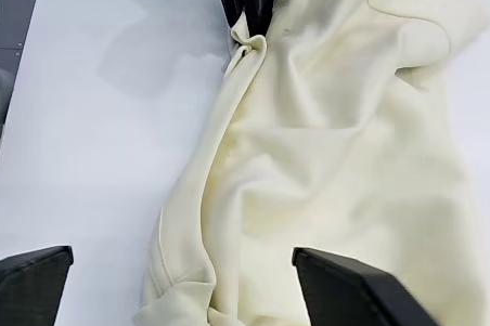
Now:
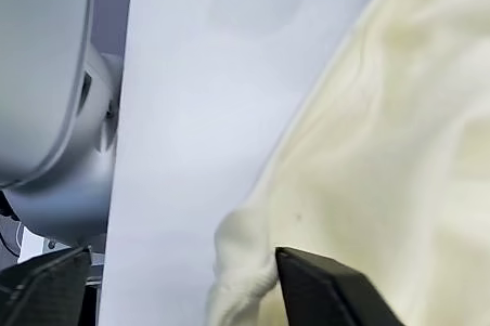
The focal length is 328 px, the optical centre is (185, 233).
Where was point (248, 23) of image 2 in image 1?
[128, 86]
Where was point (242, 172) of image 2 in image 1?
[109, 202]
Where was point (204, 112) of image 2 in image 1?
[84, 147]
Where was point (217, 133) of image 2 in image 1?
[93, 167]
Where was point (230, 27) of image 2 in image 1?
[113, 85]
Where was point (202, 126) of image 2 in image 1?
[81, 158]
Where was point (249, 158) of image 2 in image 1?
[116, 192]
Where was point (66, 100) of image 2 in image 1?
out of view
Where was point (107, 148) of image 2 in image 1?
out of view
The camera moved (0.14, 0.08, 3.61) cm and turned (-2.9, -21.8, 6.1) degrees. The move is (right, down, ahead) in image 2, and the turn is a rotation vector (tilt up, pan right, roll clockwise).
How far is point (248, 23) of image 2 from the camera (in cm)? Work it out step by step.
Same point in image 1: (128, 86)
Lens distortion: small
Without the rotation = (128, 86) rotated by (2.9, 21.8, -6.1) degrees = (238, 66)
Disparity in y = 66 - 23 = 43 px
Pixels from centre = 66 - 233 = -167 px
Depth = (focal length × move down - pixels from centre × move ahead) / disparity = (328 × 0.08 - (-167) × 3.61) / 43 = (26.24 - (-602.87)) / 43 = 629.11 / 43 = 14.6 cm
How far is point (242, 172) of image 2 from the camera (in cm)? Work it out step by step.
Same point in image 1: (109, 202)
Lens distortion: small
Without the rotation = (109, 202) rotated by (2.9, 21.8, -6.1) degrees = (231, 187)
Disparity in y = 187 - 172 = 15 px
Pixels from centre = 187 - 233 = -46 px
Depth = (focal length × move down - pixels from centre × move ahead) / disparity = (328 × 0.08 - (-46) × 3.61) / 15 = (26.24 - (-166.06)) / 15 = 192.3 / 15 = 12.8 cm
